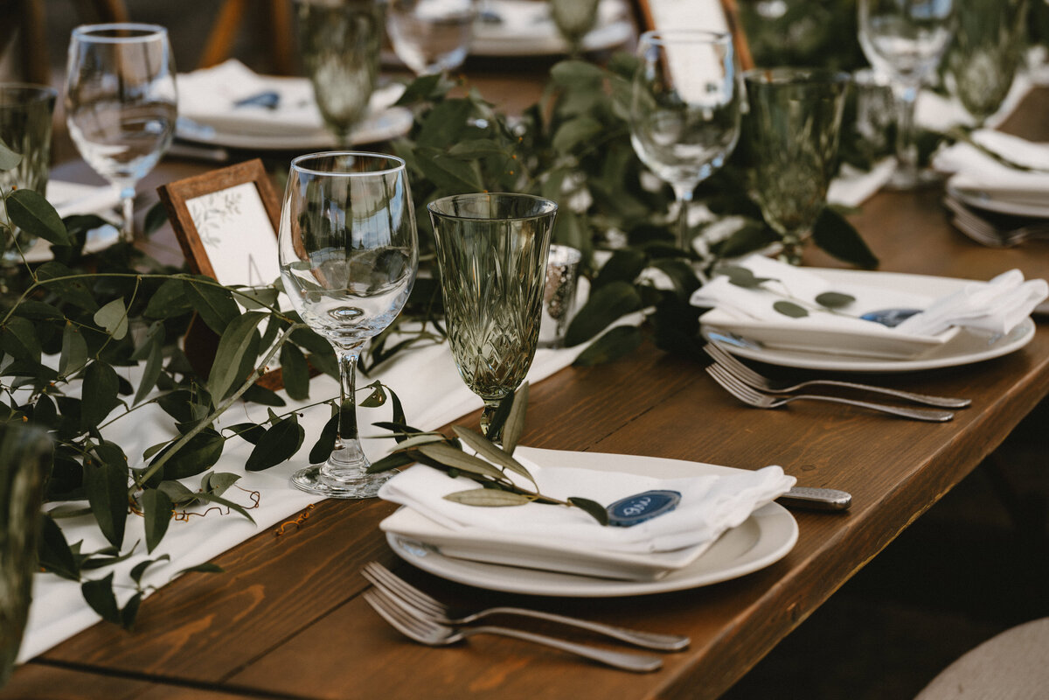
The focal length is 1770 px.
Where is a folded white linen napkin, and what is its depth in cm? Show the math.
Pixel: (605, 489)
Edges: (378, 495), (785, 493)
Size in pixels = √((785 − 378)² + (495 − 493)²) = 407 px
Physical size ≈ 24.1 cm
Distance from the camera = focal length × physical size / size in pixels = 1770 × 24.1 / 407 = 104.8 cm
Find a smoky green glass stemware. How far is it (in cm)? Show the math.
Pixel: (493, 288)
Edges: (493, 193), (493, 441)
Size in pixels = 441 − 193 = 248 px
Physical size ≈ 16.4 cm
Distance from the camera = focal length × physical size / size in pixels = 1770 × 16.4 / 248 = 117.0 cm
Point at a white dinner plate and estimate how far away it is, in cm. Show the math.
Pixel: (704, 570)
Edges: (402, 557), (795, 529)
Size in pixels = √((795 − 402)² + (557 − 529)²) = 394 px
Physical size ≈ 23.0 cm
Distance from the camera = focal length × physical size / size in pixels = 1770 × 23.0 / 394 = 103.3 cm
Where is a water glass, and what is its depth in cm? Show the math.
Pixel: (346, 280)
Edges: (343, 498), (350, 151)
Size in pixels = √((350 − 343)² + (498 − 151)²) = 347 px
Physical size ≈ 22.1 cm
Distance from the camera = focal length × physical size / size in pixels = 1770 × 22.1 / 347 = 112.7 cm
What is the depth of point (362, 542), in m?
1.106
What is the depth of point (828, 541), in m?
1.089
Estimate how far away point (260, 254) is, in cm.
137.4
